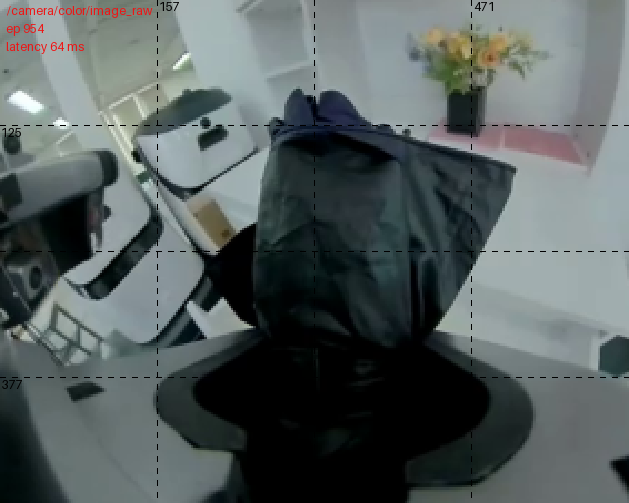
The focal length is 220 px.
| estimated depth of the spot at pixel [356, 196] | 0.068 meters. |
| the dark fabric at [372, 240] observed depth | 0.068 meters. |
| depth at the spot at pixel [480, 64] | 0.221 meters. |
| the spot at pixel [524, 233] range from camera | 0.226 meters. |
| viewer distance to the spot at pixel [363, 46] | 0.512 meters. |
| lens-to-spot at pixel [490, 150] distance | 0.358 meters. |
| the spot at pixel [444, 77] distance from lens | 0.313 meters. |
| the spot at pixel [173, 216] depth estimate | 1.224 meters. |
